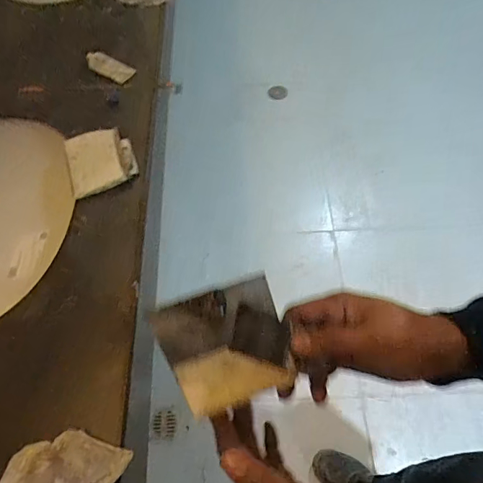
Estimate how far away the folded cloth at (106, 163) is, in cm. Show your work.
Opposite edges: (69, 169), (132, 149)
Physical size ~ 11.1 cm
Apparent size = sqrt((132 - 69)**2 + (169 - 149)**2) = 66 px
Focal length ~ 410 px
Distance from the camera = focal length * physical size / apparent size = 410 * 11.1 / 66 = 69.0 cm
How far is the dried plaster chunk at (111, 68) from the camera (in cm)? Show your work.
Opposite edges: (86, 56), (131, 78)
Physical size ~ 9.9 cm
Apparent size = sqrt((131 - 86)**2 + (78 - 56)**2) = 50 px
Distance from the camera = focal length * physical size / apparent size = 410 * 9.9 / 50 = 81.2 cm
